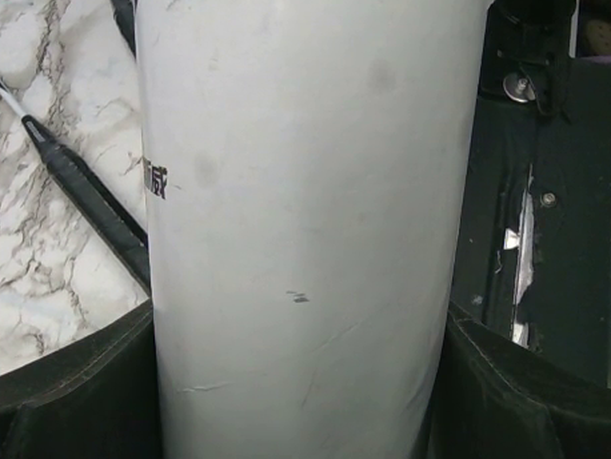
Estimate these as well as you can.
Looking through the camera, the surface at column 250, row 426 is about 9.1 centimetres away.
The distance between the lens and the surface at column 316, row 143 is 7.6 centimetres.
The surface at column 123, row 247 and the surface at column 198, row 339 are 27.4 centimetres apart.
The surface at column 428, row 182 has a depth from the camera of 8.4 centimetres.
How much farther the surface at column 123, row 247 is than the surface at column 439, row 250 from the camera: 25.4 centimetres.
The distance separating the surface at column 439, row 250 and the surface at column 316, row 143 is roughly 3.2 centimetres.
